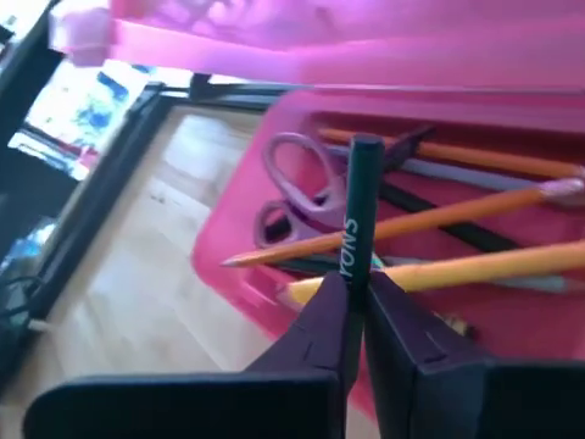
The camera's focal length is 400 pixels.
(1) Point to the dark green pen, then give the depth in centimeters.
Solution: (356,207), 9.2 cm
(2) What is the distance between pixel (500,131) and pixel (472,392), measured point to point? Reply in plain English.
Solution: ~17.4 cm
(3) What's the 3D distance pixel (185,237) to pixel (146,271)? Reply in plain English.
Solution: That's roughly 5.8 cm.
